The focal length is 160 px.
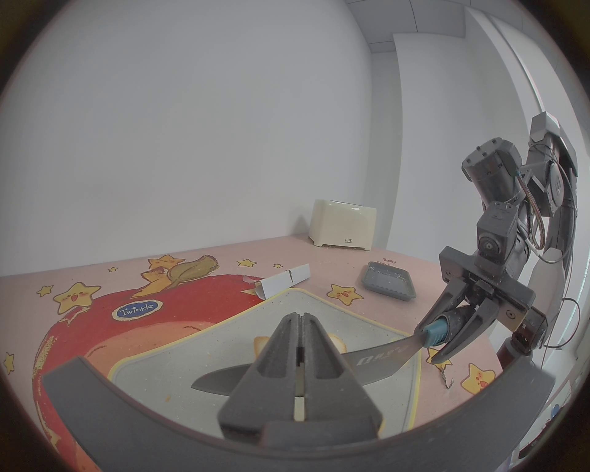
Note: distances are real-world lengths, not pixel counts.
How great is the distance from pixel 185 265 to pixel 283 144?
0.47 m

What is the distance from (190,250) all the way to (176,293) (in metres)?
0.18

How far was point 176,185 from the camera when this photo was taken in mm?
285

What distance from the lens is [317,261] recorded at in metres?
0.41

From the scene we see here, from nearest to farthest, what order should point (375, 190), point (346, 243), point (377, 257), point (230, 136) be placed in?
point (230, 136), point (377, 257), point (346, 243), point (375, 190)

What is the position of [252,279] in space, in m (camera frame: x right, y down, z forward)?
(-0.075, 0.079, 0.270)

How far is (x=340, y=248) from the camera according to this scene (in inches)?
22.25

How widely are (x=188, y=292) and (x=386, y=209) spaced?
4.226ft

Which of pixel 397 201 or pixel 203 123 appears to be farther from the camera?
pixel 397 201

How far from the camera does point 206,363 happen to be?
0.10 metres

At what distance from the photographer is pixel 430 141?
0.77m

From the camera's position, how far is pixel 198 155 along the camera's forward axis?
0.995 ft

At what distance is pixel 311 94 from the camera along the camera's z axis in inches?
20.93

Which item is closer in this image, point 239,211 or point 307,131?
point 239,211

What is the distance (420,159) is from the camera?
849mm

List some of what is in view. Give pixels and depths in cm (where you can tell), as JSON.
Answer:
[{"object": "dark grey dish", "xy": [387, 279], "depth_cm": 32.9}, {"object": "knife", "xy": [374, 359]}]

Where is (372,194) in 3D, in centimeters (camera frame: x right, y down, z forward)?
(61.0, -32.5, 117.0)

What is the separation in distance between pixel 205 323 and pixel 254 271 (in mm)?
156
